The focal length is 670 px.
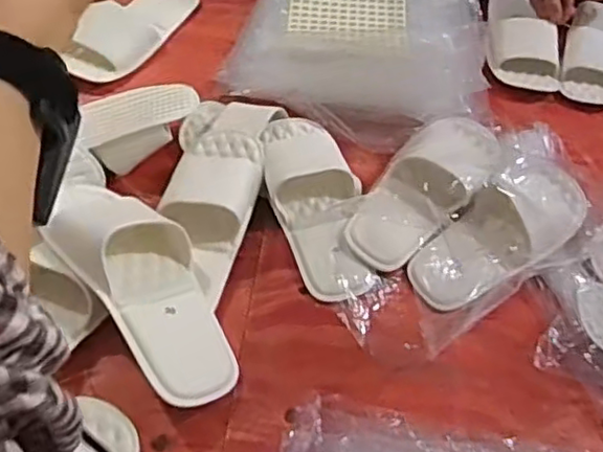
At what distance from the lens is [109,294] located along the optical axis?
0.647 metres

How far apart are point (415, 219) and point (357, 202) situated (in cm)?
6.9

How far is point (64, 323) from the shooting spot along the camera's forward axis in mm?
671

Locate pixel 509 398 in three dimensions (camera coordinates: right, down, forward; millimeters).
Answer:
(205, 170, 658)

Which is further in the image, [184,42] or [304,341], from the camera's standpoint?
[184,42]

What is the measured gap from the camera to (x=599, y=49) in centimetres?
92.6

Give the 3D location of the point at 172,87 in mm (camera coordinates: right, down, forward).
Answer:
(-153, -166, 811)

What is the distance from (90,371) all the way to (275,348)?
0.179 metres

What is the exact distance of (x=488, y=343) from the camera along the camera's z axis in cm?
69.0

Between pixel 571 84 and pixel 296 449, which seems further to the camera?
pixel 571 84

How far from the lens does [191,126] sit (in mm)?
838

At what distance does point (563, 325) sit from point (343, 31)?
0.507m

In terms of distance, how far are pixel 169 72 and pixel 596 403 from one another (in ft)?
2.141

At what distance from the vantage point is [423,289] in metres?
0.717

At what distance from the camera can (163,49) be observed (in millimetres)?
927

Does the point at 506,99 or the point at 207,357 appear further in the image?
the point at 506,99

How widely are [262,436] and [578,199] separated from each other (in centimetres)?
43.8

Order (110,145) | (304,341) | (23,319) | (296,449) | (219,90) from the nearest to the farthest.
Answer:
1. (23,319)
2. (296,449)
3. (304,341)
4. (110,145)
5. (219,90)

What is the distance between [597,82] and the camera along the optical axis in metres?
0.900

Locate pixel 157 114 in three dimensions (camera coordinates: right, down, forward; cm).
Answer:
(-16.4, -12.9, 78.5)

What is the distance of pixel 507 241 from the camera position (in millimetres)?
739

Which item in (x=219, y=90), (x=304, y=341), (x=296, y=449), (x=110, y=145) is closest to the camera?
(x=296, y=449)

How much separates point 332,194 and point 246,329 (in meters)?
0.190
